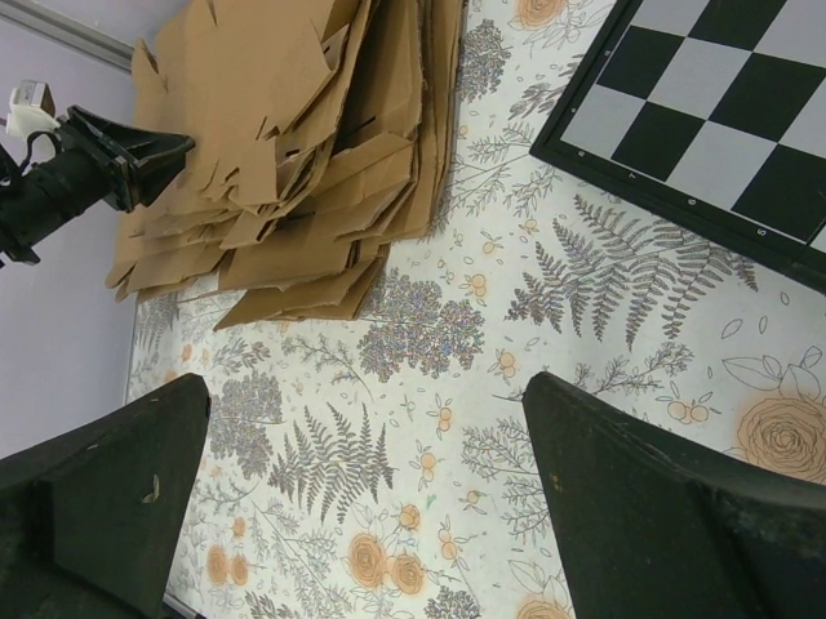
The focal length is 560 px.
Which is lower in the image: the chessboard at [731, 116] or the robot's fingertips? The robot's fingertips.
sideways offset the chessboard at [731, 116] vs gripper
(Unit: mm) Right 180 mm.
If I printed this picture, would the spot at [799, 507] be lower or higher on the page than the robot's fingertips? Lower.
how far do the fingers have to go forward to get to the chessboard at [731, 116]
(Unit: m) 0.169 m.
